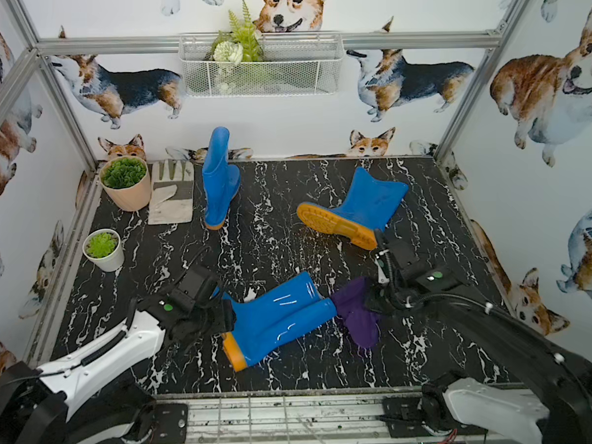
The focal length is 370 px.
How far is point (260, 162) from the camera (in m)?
1.248
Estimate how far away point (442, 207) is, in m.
1.117
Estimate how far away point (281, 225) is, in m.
1.078
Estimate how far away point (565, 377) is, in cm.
43.0
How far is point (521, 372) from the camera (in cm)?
47.8
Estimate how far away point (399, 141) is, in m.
1.251
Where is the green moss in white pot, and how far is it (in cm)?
(101, 244), 90.9 cm
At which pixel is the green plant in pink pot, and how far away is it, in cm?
(122, 173), 104.0 cm
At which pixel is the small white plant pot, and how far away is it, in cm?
(102, 246), 91.0 cm
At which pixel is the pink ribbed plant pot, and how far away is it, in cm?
(138, 196), 102.9 cm
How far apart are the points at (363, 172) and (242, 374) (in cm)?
71.4
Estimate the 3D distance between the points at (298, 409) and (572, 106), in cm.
86.7
